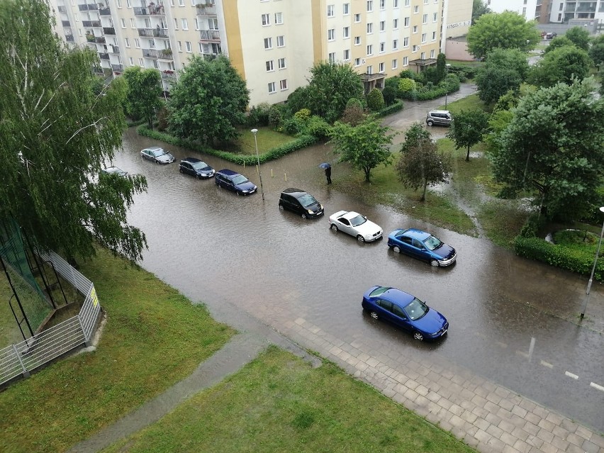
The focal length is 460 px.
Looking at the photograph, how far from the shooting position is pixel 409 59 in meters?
58.8

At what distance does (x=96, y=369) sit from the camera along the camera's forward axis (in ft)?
51.9

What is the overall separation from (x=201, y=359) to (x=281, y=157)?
24334mm

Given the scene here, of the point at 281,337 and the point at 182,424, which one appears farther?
the point at 281,337

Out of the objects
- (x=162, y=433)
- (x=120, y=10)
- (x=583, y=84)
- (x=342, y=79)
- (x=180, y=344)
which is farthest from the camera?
(x=120, y=10)

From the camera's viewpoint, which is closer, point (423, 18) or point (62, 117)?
point (62, 117)

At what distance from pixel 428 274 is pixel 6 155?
1817cm

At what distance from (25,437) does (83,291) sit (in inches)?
258

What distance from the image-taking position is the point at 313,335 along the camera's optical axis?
18406 millimetres

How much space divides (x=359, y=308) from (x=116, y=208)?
36.5 feet

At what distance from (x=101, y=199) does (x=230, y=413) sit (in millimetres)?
10260

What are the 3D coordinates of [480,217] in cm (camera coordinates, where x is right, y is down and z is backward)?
(1046, -50, -2705)

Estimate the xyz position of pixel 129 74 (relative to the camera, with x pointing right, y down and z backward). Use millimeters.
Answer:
(-17449, -15407, -46594)

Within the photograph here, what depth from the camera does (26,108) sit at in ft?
56.8

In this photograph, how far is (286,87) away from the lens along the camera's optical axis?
49.6m

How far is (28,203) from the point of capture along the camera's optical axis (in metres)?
17.8

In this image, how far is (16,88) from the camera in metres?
16.9

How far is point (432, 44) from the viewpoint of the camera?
6141cm

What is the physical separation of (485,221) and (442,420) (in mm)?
15128

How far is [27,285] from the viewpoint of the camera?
20859 millimetres

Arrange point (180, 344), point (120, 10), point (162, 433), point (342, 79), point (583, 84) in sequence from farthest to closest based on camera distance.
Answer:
point (120, 10), point (342, 79), point (583, 84), point (180, 344), point (162, 433)

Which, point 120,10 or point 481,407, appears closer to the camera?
point 481,407

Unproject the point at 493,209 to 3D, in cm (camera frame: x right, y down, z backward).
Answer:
(1157, -103, -2792)
